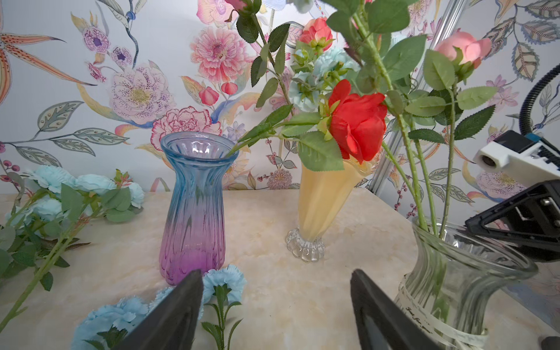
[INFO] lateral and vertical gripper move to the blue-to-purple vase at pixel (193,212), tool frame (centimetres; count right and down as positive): -11.5, 8.3
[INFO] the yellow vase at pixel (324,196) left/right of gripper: right
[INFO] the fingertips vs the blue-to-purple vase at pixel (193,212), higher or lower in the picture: lower
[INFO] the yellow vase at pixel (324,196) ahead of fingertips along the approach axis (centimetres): 23.3
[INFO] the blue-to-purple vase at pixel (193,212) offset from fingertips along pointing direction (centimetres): 15.5
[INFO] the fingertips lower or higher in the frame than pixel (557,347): higher
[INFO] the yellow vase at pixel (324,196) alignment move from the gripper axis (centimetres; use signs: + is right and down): 8.4, 11.1
